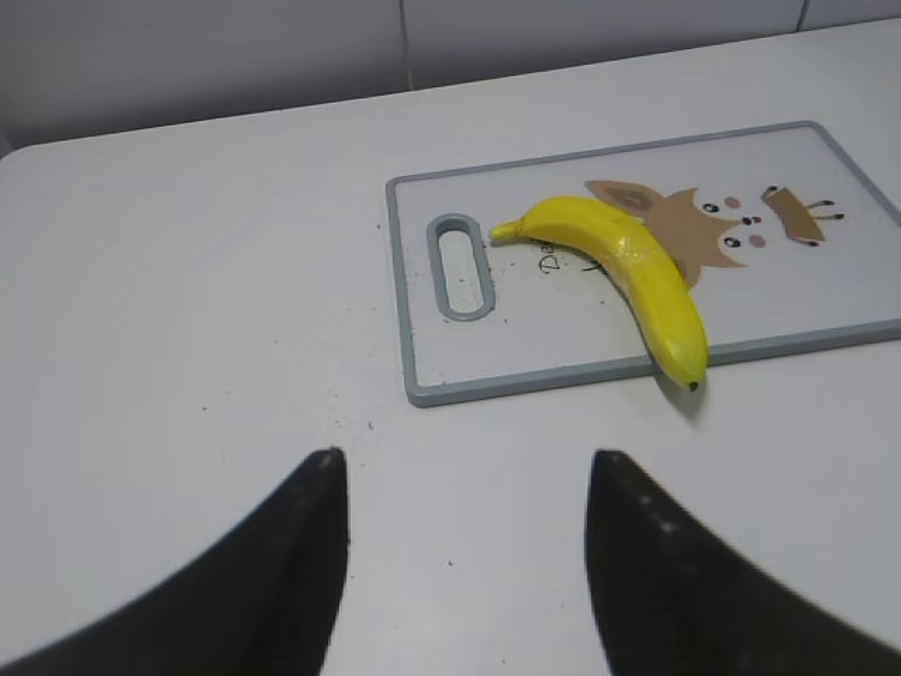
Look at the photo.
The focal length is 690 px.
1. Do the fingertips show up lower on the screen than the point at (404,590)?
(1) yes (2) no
(2)
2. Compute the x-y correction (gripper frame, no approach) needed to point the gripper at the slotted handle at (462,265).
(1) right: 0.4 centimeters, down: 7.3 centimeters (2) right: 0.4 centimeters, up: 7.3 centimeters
(1)
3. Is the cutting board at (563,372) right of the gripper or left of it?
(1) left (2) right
(2)
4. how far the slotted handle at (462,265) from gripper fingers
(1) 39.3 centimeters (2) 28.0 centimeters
(1)
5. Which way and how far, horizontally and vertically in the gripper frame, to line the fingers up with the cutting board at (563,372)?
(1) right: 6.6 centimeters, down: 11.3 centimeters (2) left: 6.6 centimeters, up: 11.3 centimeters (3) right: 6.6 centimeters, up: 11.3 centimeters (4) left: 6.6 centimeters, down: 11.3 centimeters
(1)
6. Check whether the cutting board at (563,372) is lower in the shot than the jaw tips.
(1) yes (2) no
(2)
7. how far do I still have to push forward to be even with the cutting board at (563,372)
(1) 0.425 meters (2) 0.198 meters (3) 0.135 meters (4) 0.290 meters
(4)
